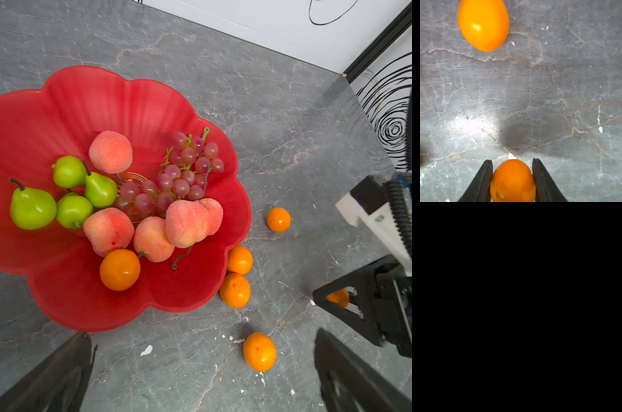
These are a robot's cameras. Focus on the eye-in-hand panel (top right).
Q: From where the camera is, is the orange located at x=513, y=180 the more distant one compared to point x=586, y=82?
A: No
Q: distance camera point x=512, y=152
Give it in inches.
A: Somewhere near 4.5 inches.
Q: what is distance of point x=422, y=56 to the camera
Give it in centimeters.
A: It's 9.2 centimeters away.
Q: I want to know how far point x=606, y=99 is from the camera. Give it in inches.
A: Point x=606, y=99 sits about 3.9 inches away.
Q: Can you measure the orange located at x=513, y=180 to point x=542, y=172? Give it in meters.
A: Just about 0.020 meters.
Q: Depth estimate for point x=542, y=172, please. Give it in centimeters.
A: The camera is 7.7 centimeters from point x=542, y=172.
